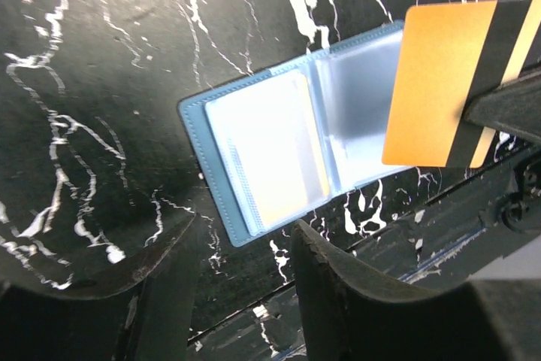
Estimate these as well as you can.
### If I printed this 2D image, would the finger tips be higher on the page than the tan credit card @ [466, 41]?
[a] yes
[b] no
[b] no

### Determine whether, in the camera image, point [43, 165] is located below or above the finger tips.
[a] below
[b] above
[b] above

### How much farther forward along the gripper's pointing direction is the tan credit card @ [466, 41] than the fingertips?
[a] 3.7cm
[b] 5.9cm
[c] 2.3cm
[b] 5.9cm

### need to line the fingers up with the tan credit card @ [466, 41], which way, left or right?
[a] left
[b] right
[b] right

